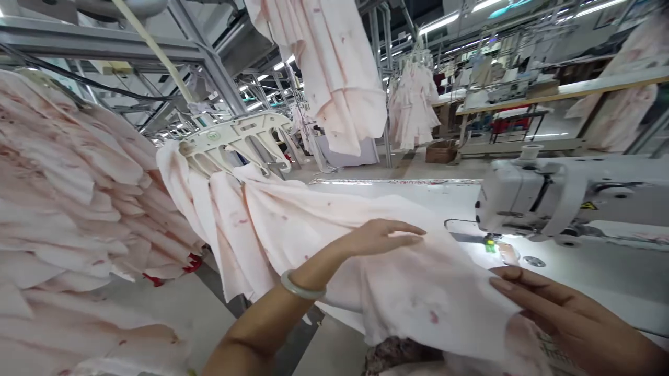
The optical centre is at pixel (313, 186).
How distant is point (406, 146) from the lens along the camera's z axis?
85.69 inches

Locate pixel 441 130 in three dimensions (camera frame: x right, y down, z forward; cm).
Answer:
(246.5, -144.8, 314.4)

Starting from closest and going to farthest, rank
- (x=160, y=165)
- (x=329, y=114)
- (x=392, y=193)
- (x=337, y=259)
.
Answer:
(x=337, y=259) < (x=160, y=165) < (x=392, y=193) < (x=329, y=114)

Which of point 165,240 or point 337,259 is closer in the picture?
point 337,259

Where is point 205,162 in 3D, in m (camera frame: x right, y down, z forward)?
(-0.220, -0.065, 0.330)

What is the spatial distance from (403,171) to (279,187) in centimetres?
242.2

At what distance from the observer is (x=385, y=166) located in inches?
104.15

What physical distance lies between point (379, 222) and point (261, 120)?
0.972 feet

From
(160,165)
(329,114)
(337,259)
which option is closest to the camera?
(337,259)

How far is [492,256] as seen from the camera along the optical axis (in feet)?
0.946

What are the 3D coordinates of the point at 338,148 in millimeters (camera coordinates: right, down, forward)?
(105, -225, 727)

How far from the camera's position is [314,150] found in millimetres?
2798

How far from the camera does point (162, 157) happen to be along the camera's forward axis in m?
0.296

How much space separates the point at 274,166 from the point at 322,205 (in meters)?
0.190

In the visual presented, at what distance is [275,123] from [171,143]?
7.52 inches

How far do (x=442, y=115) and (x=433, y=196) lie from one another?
3.391m

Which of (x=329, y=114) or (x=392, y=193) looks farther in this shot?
(x=329, y=114)

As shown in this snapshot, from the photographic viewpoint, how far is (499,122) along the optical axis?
233.9 centimetres

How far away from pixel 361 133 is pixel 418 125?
1894mm

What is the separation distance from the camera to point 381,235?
0.250 m

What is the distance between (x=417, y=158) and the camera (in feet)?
8.123

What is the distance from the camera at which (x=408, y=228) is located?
10.46 inches
